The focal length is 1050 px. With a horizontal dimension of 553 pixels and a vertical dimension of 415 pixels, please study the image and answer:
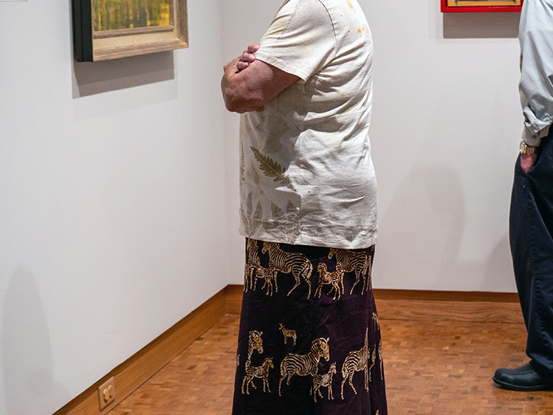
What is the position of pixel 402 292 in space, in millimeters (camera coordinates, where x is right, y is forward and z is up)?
(612, 5102, -412)

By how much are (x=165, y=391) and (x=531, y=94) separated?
1808 mm

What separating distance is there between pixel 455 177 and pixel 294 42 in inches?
92.2

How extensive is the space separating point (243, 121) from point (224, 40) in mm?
2249

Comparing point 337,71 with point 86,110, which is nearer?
point 337,71

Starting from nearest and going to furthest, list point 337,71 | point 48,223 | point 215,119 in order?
point 337,71, point 48,223, point 215,119

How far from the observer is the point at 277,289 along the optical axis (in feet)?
9.55

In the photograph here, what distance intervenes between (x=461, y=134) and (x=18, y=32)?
2.28 metres

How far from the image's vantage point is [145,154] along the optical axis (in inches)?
167

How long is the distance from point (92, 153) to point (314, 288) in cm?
127

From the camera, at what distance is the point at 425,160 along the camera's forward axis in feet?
16.3

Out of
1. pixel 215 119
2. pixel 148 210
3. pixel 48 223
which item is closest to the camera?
pixel 48 223

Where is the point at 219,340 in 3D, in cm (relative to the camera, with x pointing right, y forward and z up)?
(-25, 482, -59)

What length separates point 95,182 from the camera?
384cm

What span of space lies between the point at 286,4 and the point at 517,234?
1.63m

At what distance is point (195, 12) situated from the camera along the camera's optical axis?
4.74m

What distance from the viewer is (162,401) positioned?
4.08 meters

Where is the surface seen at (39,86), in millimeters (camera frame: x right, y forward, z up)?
(-758, 3452, 393)

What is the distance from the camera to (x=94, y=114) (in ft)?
12.5

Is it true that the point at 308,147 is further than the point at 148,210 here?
No

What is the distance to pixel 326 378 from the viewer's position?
9.54ft

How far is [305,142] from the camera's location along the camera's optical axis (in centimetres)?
281

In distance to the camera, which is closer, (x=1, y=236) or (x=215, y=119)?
(x=1, y=236)
